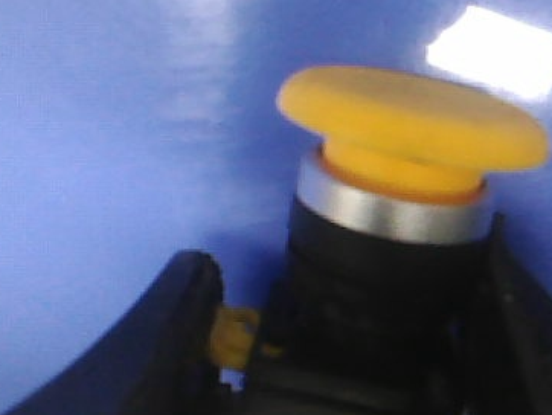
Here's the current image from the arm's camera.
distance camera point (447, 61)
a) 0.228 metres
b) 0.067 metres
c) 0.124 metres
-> c) 0.124 metres
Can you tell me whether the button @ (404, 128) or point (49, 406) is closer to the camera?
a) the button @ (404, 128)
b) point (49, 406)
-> b) point (49, 406)
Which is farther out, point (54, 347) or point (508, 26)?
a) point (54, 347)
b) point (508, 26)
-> a) point (54, 347)
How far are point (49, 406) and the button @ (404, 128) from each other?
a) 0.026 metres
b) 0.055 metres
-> b) 0.055 metres
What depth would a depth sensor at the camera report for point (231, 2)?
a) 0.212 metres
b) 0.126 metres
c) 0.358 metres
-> b) 0.126 metres
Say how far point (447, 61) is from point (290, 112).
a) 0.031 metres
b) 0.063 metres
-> a) 0.031 metres
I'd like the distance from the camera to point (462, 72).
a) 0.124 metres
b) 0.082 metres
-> a) 0.124 metres
